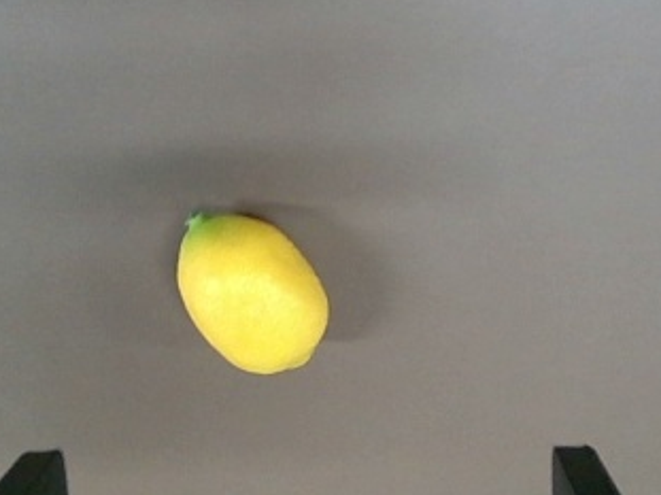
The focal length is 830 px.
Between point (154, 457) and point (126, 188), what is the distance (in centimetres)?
16.8

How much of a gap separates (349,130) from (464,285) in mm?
104

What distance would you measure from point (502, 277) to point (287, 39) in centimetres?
16.7

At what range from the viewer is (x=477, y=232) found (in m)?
0.427

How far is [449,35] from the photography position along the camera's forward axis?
15.24 inches

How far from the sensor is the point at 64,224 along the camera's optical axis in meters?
0.447

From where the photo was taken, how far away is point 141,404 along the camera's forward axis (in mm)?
489

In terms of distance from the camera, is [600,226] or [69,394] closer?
[600,226]

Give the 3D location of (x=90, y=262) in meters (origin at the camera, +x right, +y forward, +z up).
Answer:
(-0.130, 0.455, -0.007)

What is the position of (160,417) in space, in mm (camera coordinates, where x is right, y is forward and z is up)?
(-97, 491, -97)

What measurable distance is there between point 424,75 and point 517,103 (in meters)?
0.048

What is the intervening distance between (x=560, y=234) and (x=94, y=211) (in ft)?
0.803

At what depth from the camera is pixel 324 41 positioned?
0.394 meters

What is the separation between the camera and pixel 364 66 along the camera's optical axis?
15.64 inches

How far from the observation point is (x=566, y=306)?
0.440 meters

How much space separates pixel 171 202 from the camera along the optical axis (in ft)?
1.431

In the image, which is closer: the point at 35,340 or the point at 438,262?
the point at 438,262

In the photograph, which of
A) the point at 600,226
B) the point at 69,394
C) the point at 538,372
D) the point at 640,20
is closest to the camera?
the point at 640,20

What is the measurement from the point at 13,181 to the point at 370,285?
7.74 inches

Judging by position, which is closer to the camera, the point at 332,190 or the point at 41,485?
the point at 41,485

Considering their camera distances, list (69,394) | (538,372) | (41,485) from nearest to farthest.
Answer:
(41,485) < (538,372) < (69,394)

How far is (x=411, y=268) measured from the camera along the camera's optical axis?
1.440 feet

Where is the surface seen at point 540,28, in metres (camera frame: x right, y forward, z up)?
(0.101, 0.382, 0.105)
